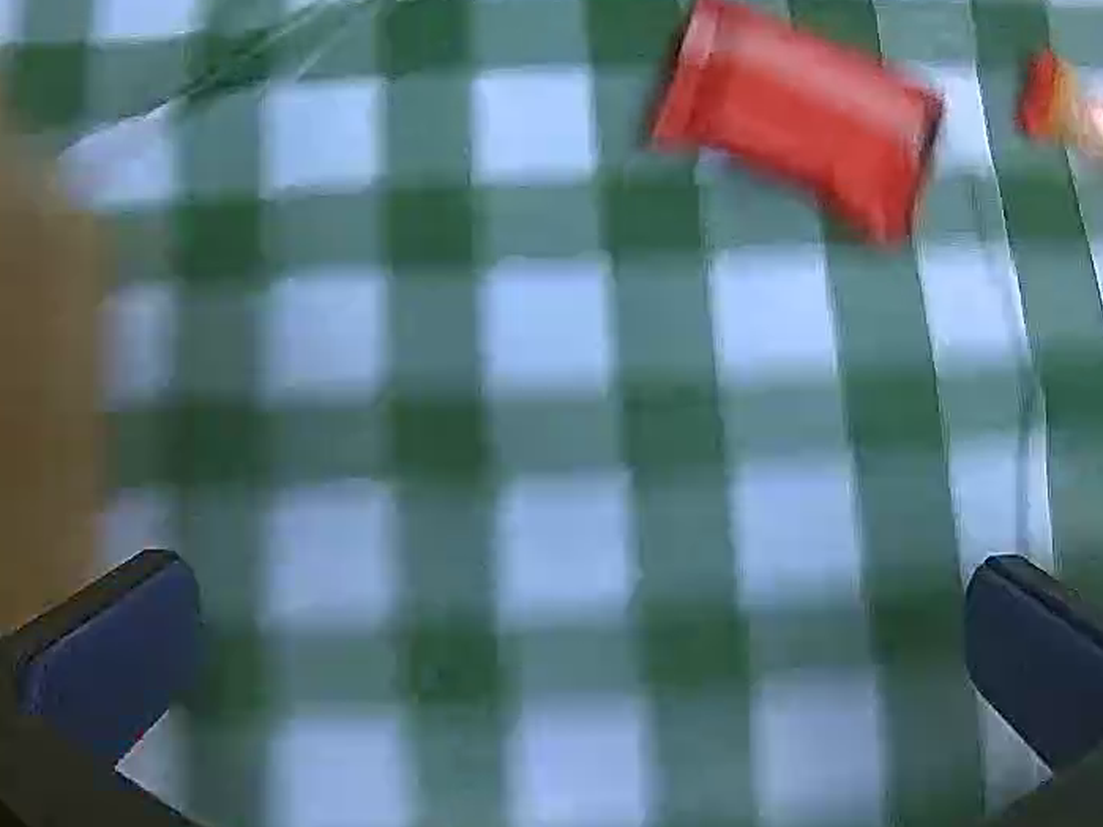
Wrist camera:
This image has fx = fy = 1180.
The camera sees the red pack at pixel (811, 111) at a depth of 12.6 inches.
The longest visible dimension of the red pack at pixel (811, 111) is 3.1 inches.
